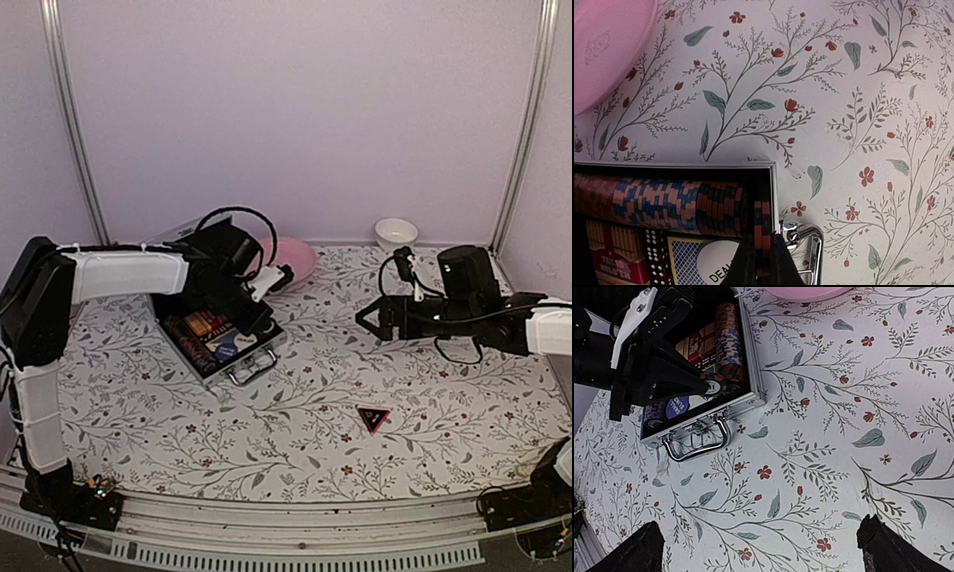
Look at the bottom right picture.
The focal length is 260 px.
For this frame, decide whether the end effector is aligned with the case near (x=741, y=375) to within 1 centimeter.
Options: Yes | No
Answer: No
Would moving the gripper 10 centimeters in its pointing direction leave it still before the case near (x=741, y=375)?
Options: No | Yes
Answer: Yes
